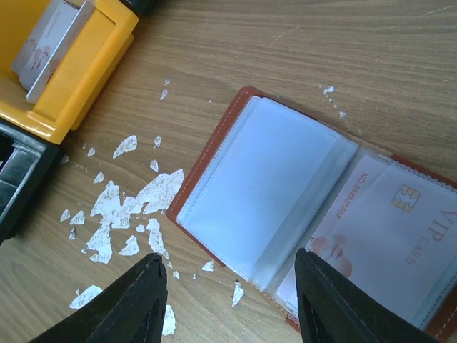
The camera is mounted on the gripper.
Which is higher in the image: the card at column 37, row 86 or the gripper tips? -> In the image, the card at column 37, row 86 appears higher than the gripper tips.
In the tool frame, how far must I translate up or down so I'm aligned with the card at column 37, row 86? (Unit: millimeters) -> Go 38 millimeters up.
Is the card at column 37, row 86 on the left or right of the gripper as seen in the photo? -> Left!
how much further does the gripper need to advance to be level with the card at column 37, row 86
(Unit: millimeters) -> Close to 145 millimeters.
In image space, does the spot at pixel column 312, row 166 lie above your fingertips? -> Yes.
